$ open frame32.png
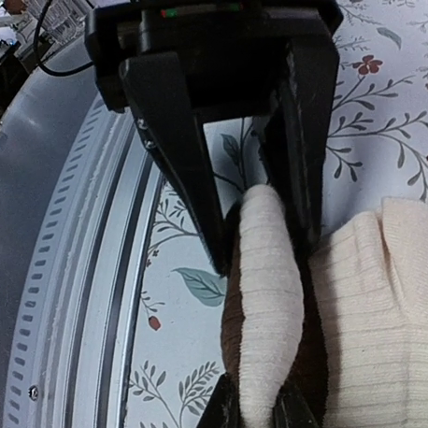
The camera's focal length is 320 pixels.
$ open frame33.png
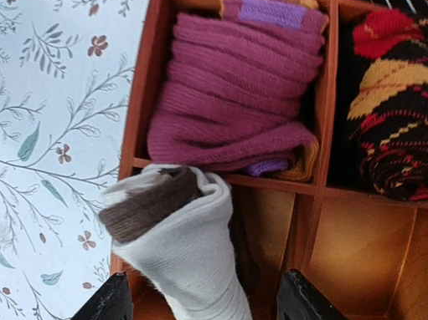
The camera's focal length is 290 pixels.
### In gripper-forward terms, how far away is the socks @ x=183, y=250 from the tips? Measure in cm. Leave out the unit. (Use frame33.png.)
1

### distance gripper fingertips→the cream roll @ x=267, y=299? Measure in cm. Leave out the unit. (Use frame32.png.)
3

